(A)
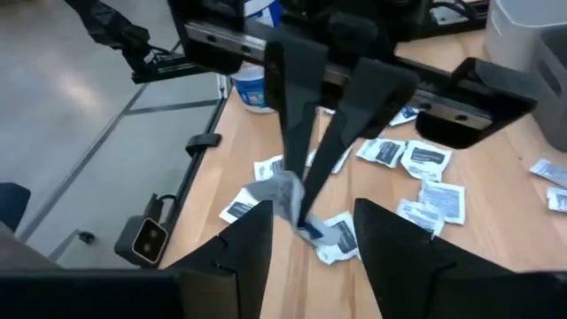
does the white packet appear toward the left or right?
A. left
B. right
B. right
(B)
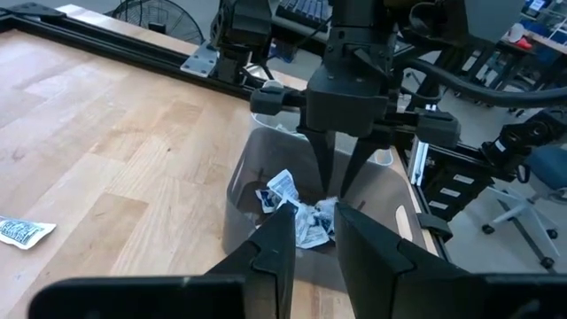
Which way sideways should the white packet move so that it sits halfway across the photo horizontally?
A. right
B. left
A. right
